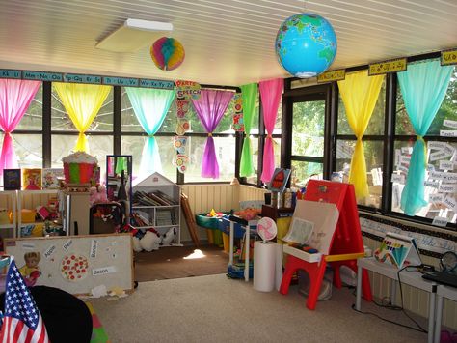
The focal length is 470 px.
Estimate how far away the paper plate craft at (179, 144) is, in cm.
740.6
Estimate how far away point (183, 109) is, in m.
7.387
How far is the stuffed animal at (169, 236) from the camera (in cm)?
708.2
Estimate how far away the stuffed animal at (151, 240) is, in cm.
674.6
